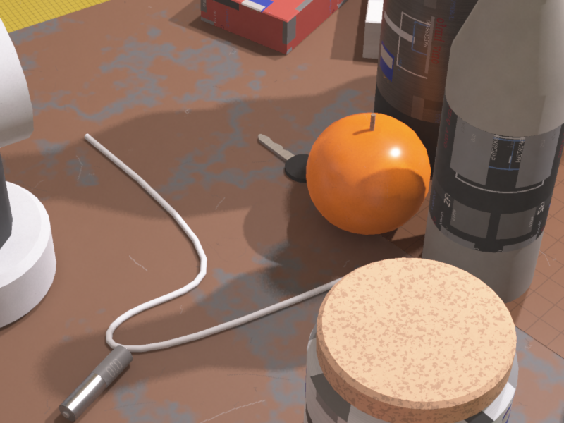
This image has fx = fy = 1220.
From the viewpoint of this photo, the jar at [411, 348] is 0.48 m away.
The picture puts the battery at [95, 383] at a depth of 0.58 m.
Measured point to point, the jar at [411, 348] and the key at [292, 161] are 0.25 m apart.
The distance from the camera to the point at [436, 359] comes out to 0.48 m.
